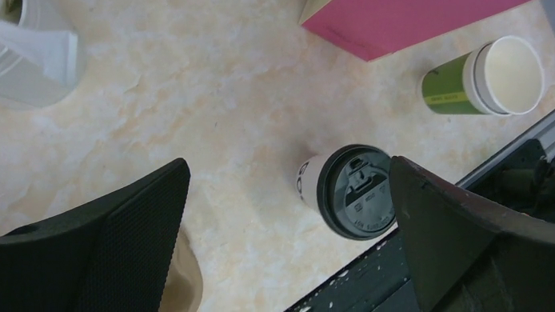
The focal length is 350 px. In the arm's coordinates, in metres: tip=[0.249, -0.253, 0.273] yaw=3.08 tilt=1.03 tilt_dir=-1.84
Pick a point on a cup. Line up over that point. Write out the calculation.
Cup: pixel (489, 83)
Where the gripper would land: (214, 165)
Offset right in the picture ~ 0.267 m
Offset up in the picture ~ 0.087 m
Picture right, in the arm's axes = (cos(yaw), sin(yaw)) = (cos(3.08), sin(3.08)) = (-0.998, 0.062)
Picture up, in the arm's axes = (-sin(yaw), cos(yaw)) = (-0.062, -0.998)
Move = offset right * picture right + offset up * picture up = 0.267 * (-0.998, 0.062) + 0.087 * (-0.062, -0.998) = (-0.272, -0.070) m
New position = tip + move = (0.249, -0.253) + (-0.272, -0.070) = (-0.023, -0.323) m
Distance to move = sqrt((-0.272)**2 + (-0.070)**2) = 0.281 m
Lined up before the move (within 0.02 m)? 0.281 >= 0.02, so no
